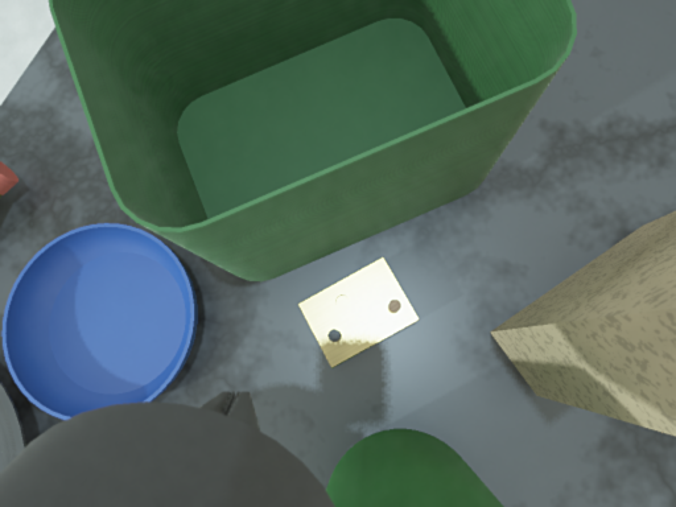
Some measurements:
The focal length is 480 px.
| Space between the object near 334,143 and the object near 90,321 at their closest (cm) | 1.9 cm |
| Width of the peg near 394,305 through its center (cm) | 0.8 cm |
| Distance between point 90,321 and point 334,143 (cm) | 20.9 cm |
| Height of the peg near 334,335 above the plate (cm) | 1.3 cm |
